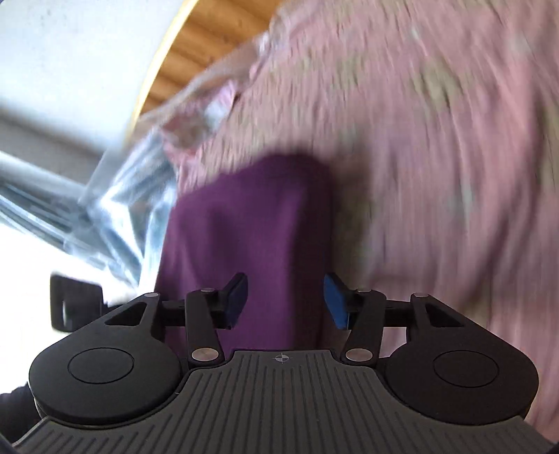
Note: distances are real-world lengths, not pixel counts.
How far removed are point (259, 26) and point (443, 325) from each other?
54.6cm

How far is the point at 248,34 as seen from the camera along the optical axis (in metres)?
0.405

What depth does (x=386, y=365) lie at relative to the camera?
54 mm

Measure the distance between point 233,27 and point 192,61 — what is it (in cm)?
13.5

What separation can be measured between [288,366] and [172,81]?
2.226 ft

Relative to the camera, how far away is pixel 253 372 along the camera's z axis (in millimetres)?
52

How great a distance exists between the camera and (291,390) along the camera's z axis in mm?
46

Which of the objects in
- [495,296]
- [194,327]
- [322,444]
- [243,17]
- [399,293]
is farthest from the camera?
[243,17]

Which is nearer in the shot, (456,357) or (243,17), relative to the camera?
(456,357)

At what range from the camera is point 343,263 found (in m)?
0.196

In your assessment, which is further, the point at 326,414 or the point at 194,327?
the point at 194,327

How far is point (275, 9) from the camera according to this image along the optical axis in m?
0.347

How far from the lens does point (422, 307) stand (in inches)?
3.07

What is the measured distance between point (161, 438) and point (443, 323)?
0.085 m

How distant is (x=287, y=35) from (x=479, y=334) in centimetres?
52.4

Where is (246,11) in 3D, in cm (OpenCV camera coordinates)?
(-7.3, -41.9, 35.3)

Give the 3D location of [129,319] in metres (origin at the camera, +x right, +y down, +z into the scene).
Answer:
(-0.053, 0.030, 0.073)

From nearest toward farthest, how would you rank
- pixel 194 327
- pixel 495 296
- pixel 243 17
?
pixel 194 327
pixel 495 296
pixel 243 17

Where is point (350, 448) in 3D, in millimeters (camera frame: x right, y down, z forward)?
(11, 38, 32)

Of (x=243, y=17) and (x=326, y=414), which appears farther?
(x=243, y=17)

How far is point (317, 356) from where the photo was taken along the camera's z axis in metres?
0.060

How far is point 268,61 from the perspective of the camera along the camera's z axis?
17.26 inches
